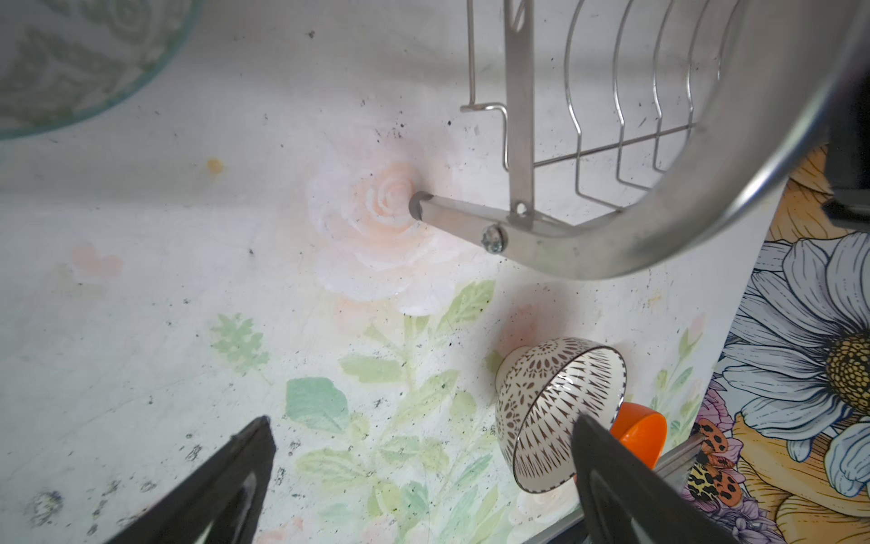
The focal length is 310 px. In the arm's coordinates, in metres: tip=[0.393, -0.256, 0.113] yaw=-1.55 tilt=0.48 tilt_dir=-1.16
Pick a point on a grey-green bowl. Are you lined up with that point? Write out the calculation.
Grey-green bowl: pixel (70, 61)
Where the gripper would land: (347, 307)
Gap right in the picture: about -0.086 m
Gap up in the picture: about 0.105 m
Picture right, in the arm's axes = (cos(yaw), sin(yaw)) = (cos(-1.55), sin(-1.55)) = (0.021, -1.000)
Picture up, in the arm's axes = (-sin(yaw), cos(yaw)) = (1.000, 0.021)
Move = gap right * picture right + gap up * picture up = -0.086 * (0.021, -1.000) + 0.105 * (1.000, 0.021) = (0.103, 0.088) m
Goal = tip + move = (0.393, -0.256) + (0.103, 0.088) = (0.496, -0.168) m
Distance to move = sqrt(0.103^2 + 0.088^2) = 0.135 m
Lined up (within 0.02 m)? 0.135 >= 0.02, so no
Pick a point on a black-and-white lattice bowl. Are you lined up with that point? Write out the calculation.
Black-and-white lattice bowl: pixel (555, 409)
Where the gripper would land: (347, 307)
Gap right in the picture: about 0.171 m
Gap up in the picture: about -0.119 m
Picture right, in the arm's axes = (cos(yaw), sin(yaw)) = (cos(-1.55), sin(-1.55)) = (0.021, -1.000)
Picture up, in the arm's axes = (-sin(yaw), cos(yaw)) = (1.000, 0.021)
Move = gap right * picture right + gap up * picture up = 0.171 * (0.021, -1.000) + (-0.119) * (1.000, 0.021) = (-0.115, -0.173) m
Goal = tip + move = (0.393, -0.256) + (-0.115, -0.173) = (0.278, -0.429) m
Distance to move = sqrt((-0.115)^2 + (-0.173)^2) = 0.208 m
Lined up (within 0.02 m)? 0.208 >= 0.02, so no
